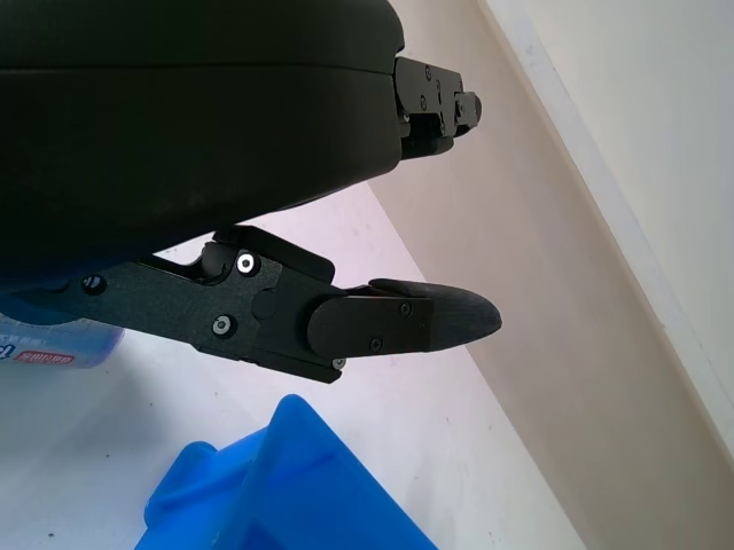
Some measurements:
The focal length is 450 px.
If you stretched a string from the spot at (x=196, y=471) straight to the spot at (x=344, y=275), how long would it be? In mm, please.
about 250 mm
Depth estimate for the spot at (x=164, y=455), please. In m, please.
about 0.207 m
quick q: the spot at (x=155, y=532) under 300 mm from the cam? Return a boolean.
true
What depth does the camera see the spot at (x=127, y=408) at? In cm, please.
about 20.2 cm
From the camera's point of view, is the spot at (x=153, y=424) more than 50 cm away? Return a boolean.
false
